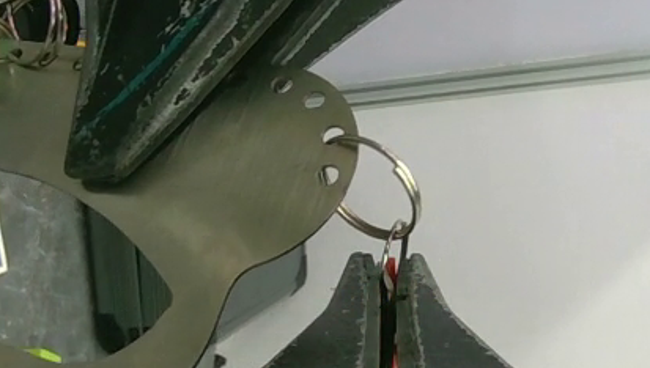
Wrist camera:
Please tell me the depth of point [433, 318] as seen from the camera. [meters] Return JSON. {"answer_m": 0.102}
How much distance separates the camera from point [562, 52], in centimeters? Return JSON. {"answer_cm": 93.5}
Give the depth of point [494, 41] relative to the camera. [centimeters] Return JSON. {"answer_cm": 93.5}
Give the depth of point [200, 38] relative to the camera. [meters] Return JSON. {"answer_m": 0.128}
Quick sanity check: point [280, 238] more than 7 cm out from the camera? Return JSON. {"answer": true}
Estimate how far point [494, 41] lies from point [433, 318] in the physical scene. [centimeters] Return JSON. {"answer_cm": 89.0}
